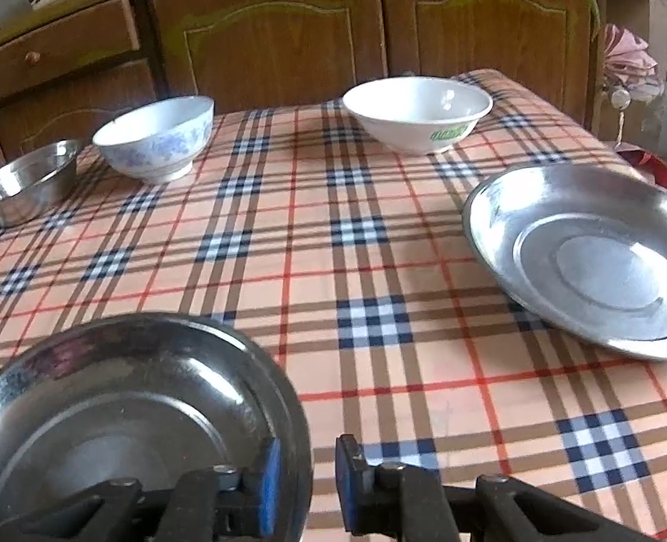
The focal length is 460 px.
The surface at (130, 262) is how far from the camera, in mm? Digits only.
345
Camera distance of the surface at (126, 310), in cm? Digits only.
29.5
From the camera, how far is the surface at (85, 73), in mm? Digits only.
704
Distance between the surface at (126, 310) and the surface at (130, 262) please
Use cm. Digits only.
6.3
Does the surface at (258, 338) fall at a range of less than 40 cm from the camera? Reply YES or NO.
YES
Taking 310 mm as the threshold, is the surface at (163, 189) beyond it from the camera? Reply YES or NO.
YES
